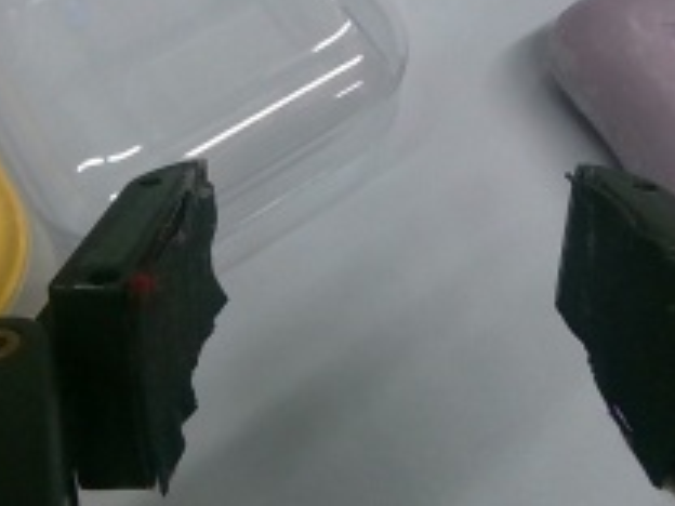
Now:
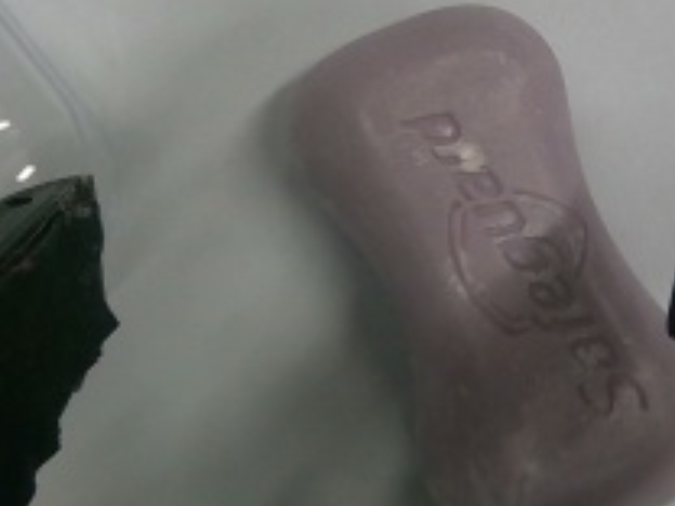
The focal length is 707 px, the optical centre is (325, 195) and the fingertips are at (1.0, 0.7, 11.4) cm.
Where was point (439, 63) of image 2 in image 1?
out of view
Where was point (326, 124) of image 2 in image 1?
[597, 29]
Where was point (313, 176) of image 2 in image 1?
[581, 69]
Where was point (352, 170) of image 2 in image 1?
[621, 56]
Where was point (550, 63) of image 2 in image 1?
out of view
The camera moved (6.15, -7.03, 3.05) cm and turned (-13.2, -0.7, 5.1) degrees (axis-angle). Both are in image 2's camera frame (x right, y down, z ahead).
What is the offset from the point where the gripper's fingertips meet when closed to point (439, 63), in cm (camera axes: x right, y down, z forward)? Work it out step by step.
Match in image 1: out of view, so can't triangulate
Depth ≈ 11.9 cm
Right of the camera = (x - centre x) · depth / focal length = (439 - 325) · 11.9 / 707 = 1.9 cm
Down from the camera = (y - centre y) · depth / focal length = (63 - 195) · 11.9 / 707 = -2.2 cm
From the fingertips = (right, down, depth) - fingertips = (1.9, -2.2, 11.9) - (1.0, 0.7, 11.4) = (0.9, -2.9, 0.5) cm
Between the fingers? no
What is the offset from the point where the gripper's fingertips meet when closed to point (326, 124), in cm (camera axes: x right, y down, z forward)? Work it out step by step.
Match in image 1: (597, 29)
Lens distortion: small
With the camera's turn undone = (597, 29) rotated by (13.2, 0.7, -5.1) degrees = (607, -185)
Parallax in y = -185 - 124 = -309 px
Pixels from centre = -185 - 195 = -380 px
Depth = (focal length · move down - pixels from centre · move ahead) / parallax = (707 · (-7.03) - (-380) · 3.05) / (-309) = (-4970.21 - (-1159)) / (-309) = -3811.21 / (-309) = 12.3 cm
Right of the camera = (x - centre x) · depth / focal length = (326 - 325) · 12.3 / 707 = 0.0 cm
Down from the camera = (y - centre y) · depth / focal length = (124 - 195) · 12.3 / 707 = -1.2 cm
From the fingertips = (right, down, depth) - fingertips = (0.0, -1.2, 12.3) - (1.0, 0.7, 11.4) = (-1.0, -1.9, 0.9) cm
Between the fingers? maybe
